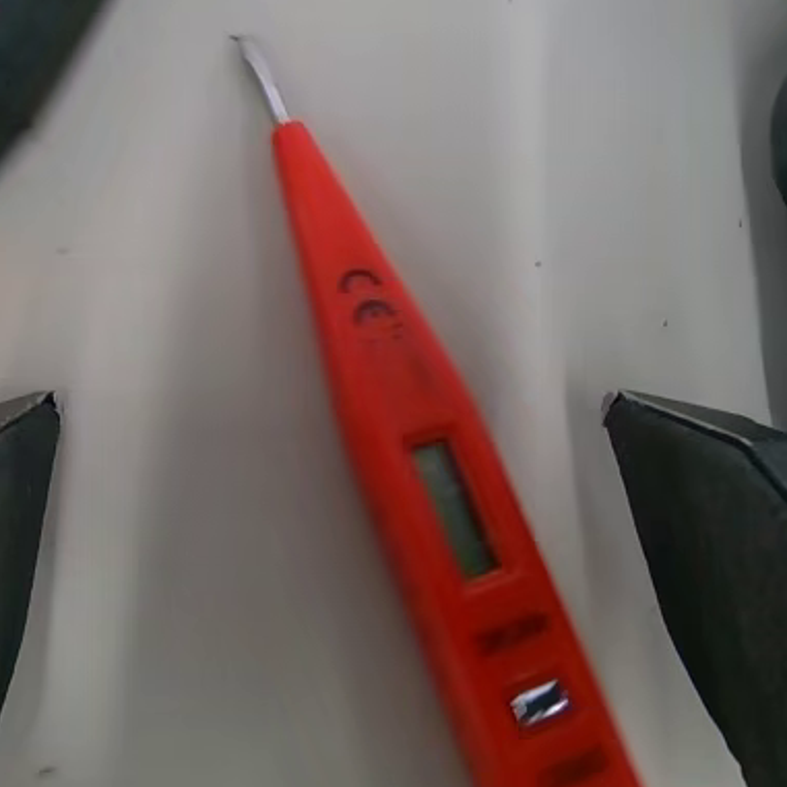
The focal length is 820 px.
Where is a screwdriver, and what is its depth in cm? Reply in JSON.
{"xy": [525, 705], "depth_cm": 8.5}
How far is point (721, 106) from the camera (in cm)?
13.1
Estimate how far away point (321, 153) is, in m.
0.113
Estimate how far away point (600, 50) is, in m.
0.130
